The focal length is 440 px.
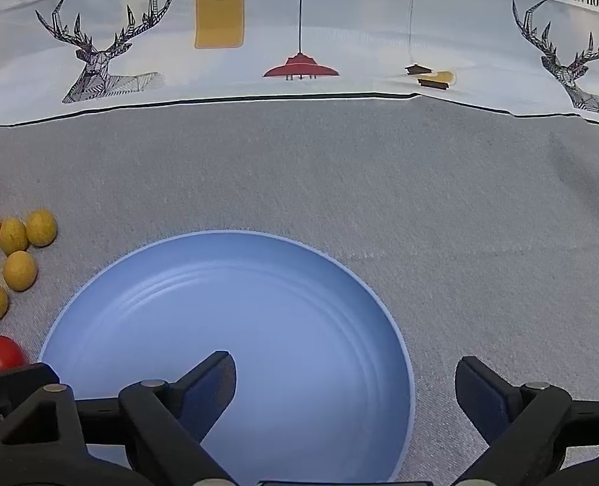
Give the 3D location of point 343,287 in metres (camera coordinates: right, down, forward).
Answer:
(0.025, 0.025, 0.254)

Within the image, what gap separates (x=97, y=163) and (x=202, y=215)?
0.414 ft

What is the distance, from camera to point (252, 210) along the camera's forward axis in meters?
0.33

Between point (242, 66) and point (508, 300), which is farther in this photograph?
point (242, 66)

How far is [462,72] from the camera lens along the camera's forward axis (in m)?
0.47

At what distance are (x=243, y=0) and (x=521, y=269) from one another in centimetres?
43.2

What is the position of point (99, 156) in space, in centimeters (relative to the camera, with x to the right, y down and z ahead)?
(-18.2, -7.9, 37.2)

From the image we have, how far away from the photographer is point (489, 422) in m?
0.10

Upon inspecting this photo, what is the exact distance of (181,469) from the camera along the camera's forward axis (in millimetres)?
62

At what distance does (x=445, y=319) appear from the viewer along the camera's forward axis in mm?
265

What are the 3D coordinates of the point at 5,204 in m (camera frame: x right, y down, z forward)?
(-0.259, -0.035, 0.331)

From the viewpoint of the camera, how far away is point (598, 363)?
0.24 metres

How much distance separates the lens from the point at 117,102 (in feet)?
1.41

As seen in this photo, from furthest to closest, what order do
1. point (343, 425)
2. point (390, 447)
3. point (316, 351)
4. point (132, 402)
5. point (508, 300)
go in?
1. point (508, 300)
2. point (316, 351)
3. point (343, 425)
4. point (390, 447)
5. point (132, 402)

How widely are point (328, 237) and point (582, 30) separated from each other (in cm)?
49.8

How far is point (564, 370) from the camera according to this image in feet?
0.77

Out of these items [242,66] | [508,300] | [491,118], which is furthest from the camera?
[242,66]

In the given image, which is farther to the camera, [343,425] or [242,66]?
[242,66]

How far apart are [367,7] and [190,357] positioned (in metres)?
0.45

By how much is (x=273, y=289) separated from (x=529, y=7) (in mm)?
503

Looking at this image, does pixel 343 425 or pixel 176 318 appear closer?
pixel 343 425

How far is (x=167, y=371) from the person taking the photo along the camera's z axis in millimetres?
234

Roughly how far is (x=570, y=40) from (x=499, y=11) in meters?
0.12
